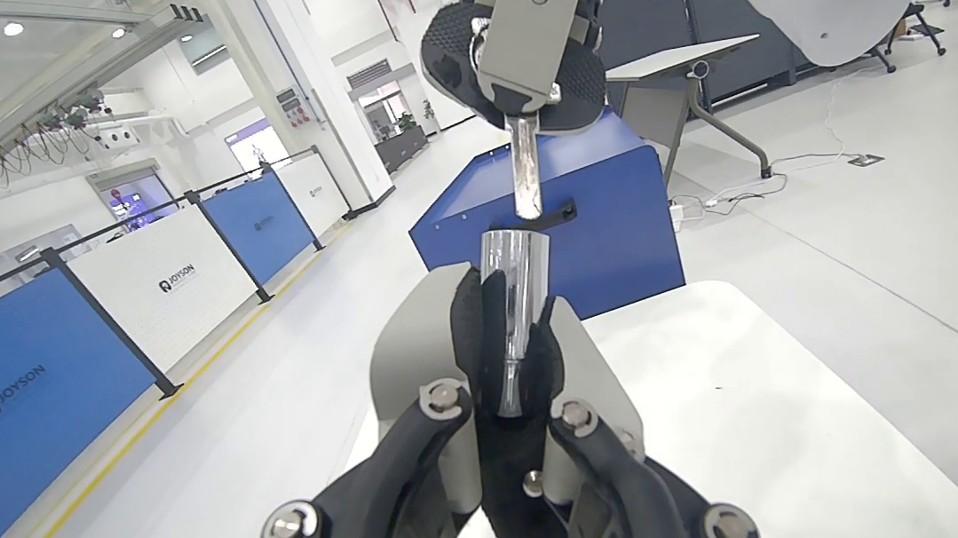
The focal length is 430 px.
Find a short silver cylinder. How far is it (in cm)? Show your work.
Pixel: (521, 254)
Endpoints: (509, 416), (515, 230)
Apparent size = √((515 − 509)² + (416 − 230)²) = 186 px
Physical size ≈ 5.2 cm
Depth = focal length × physical size ÷ apparent size = 430 × 5.2 ÷ 186 = 12.0 cm
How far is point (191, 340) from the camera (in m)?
3.38
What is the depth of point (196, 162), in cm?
559.3
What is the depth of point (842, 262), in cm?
153.4
